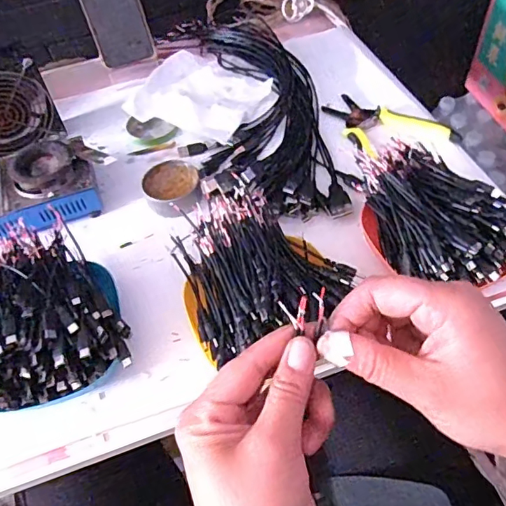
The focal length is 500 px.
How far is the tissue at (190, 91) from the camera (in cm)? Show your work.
Opposite edges: (123, 108), (277, 95)
Physical size ≈ 20.5 cm
Apparent size = sqrt((277 - 123)^2 + (108 - 95)^2) = 155 px
Distance from the camera = focal length * physical size / apparent size = 500 * 20.5 / 155 = 66.1 cm
